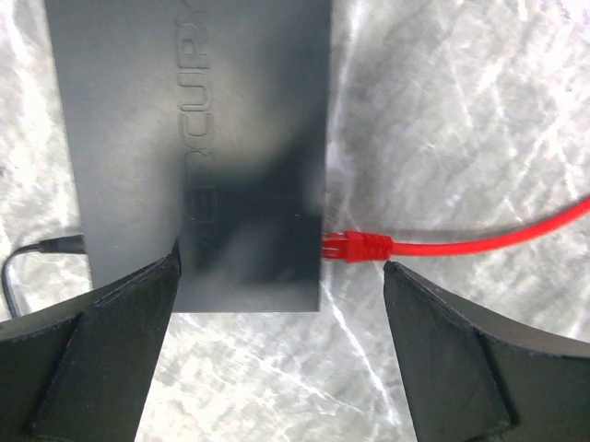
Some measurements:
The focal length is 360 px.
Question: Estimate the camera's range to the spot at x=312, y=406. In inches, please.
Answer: 8 in

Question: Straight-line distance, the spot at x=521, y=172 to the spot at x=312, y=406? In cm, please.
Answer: 17 cm

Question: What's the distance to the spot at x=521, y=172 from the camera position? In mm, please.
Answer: 175 mm

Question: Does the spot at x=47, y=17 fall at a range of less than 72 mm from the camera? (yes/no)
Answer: no

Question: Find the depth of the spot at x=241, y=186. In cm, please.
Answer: 14 cm

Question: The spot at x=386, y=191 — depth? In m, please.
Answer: 0.17 m

